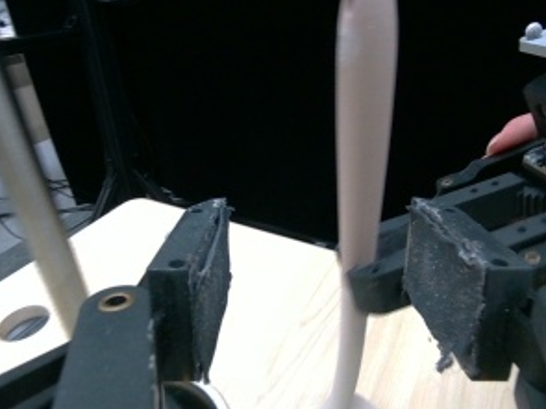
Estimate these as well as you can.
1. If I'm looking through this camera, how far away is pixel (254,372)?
That's 35.9 cm.
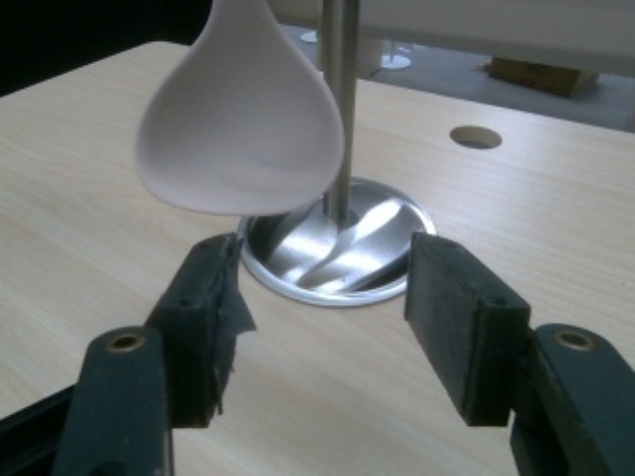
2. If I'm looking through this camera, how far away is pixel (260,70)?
That's 17.0 cm.
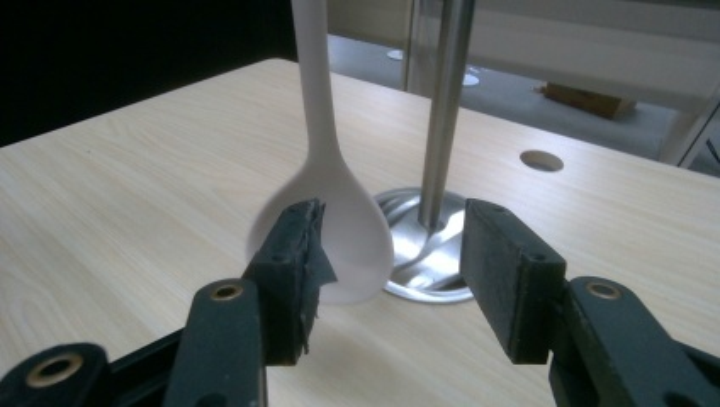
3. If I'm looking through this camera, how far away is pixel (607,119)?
That's 180.5 cm.
